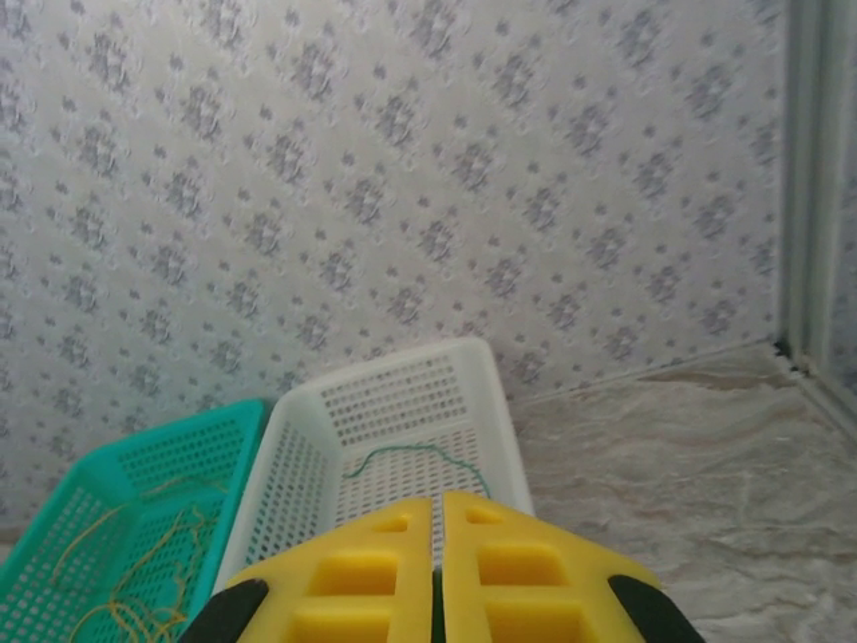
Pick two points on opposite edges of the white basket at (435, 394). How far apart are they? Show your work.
True size ~ 26.7 cm
Edges: (239, 505), (513, 433)
Size in the image = sqrt((513 - 239)**2 + (505 - 433)**2) = 283 px
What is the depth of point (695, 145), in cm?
51.4
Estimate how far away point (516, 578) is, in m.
0.073
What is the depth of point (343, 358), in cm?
64.0
